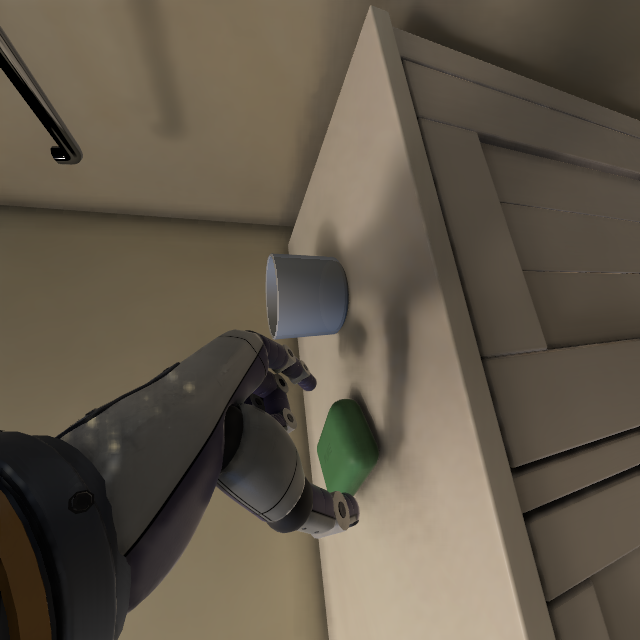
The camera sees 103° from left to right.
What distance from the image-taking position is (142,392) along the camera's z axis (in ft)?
0.26

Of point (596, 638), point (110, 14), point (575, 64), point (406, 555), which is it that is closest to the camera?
point (596, 638)

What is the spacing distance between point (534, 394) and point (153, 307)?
42.3 centimetres

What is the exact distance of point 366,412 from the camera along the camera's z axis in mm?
199

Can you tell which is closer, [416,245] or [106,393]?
[416,245]

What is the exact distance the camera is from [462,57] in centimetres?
19.5

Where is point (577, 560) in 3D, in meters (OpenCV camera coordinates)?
(0.113, 0.106, 0.111)

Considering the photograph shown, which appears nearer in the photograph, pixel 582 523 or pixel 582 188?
pixel 582 523

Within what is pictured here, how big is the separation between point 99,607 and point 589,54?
48.4 centimetres

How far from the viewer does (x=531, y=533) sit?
0.354 feet

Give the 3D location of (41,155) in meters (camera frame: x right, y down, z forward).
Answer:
(-0.310, -0.183, 0.280)

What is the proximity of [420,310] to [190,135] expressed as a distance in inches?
12.40

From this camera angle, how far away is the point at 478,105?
0.18 metres

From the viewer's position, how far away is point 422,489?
5.54 inches

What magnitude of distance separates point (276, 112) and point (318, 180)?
7.9 cm

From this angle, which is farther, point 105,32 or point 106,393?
point 106,393

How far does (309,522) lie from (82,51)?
36.8cm

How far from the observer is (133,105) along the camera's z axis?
24.4 cm

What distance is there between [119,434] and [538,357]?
183 mm

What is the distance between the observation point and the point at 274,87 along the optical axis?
244 mm

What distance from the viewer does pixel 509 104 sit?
197 millimetres

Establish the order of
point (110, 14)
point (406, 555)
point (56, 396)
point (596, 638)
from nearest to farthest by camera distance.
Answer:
1. point (596, 638)
2. point (406, 555)
3. point (110, 14)
4. point (56, 396)

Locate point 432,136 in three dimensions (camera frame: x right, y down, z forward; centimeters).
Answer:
(7.0, -11.5, 15.7)
